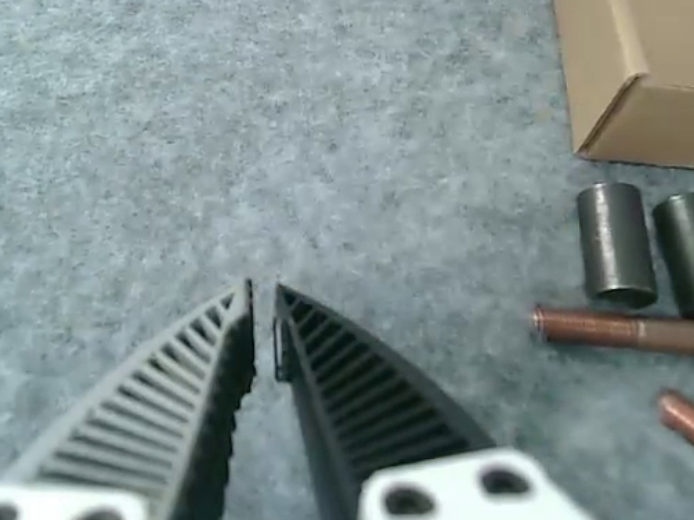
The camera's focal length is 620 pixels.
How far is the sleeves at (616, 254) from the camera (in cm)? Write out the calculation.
Physical size ≈ 3.4 cm
Edge pixels: (610, 183), (621, 303)
Size in the image = sqrt((621 - 610)^2 + (303 - 183)^2) = 121 px
Distance = focal length * physical size / size in the image = 620 * 3.4 / 121 = 17.4 cm
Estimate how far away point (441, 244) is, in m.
0.188
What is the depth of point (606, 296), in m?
0.172
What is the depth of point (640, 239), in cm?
17.3
